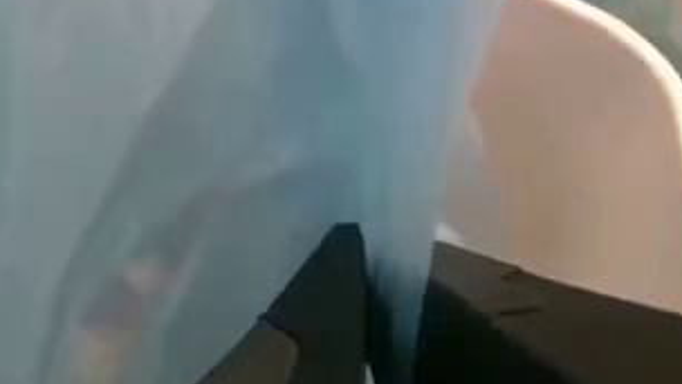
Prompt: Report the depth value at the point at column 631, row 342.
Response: Roughly 6.1 cm.

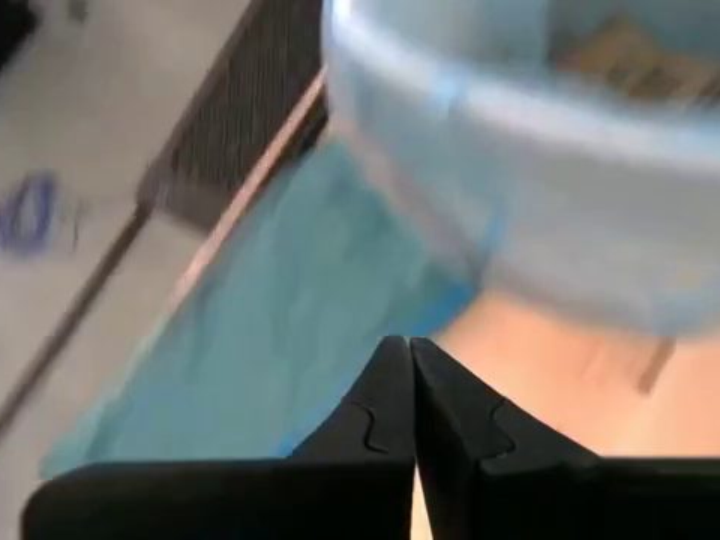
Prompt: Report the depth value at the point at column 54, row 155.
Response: Roughly 179.1 cm.

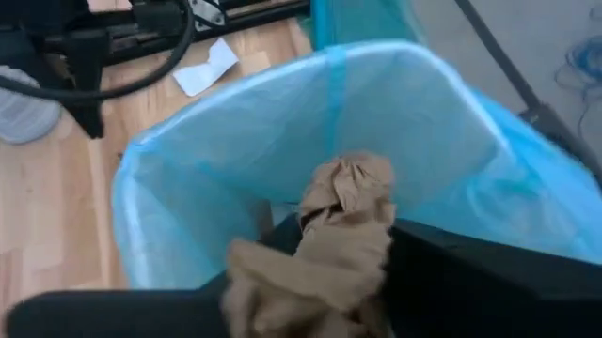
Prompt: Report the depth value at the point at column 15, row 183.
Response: Roughly 44.6 cm.

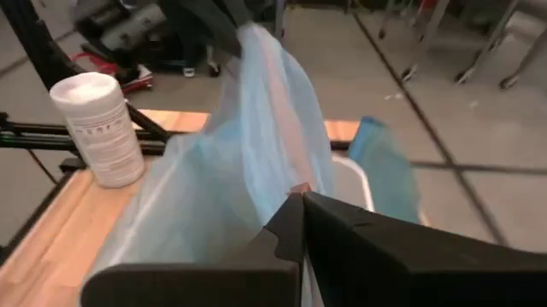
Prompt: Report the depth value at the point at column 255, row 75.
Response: Roughly 15.6 cm.

